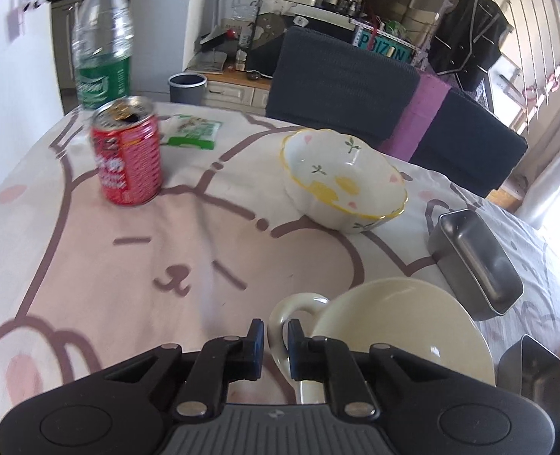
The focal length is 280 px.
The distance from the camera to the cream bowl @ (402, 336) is 19.6 cm.
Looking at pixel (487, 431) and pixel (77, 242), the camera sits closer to pixel (487, 431).
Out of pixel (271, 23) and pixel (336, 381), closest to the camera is pixel (336, 381).
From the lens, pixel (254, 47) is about 162.0 cm away.
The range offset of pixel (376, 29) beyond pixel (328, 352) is 126.6 cm.
